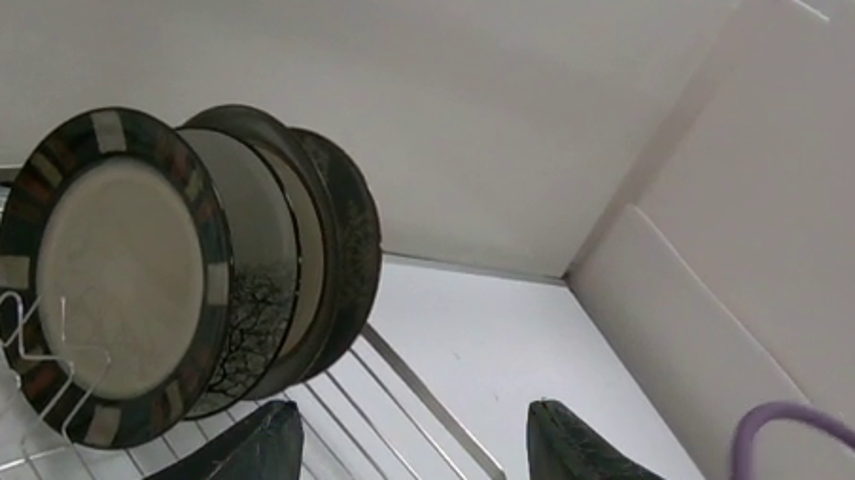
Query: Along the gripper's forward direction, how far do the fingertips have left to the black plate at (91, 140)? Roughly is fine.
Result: About 12 in along the axis.
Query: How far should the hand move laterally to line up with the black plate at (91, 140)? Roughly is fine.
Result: I'd say 9 in to the left.
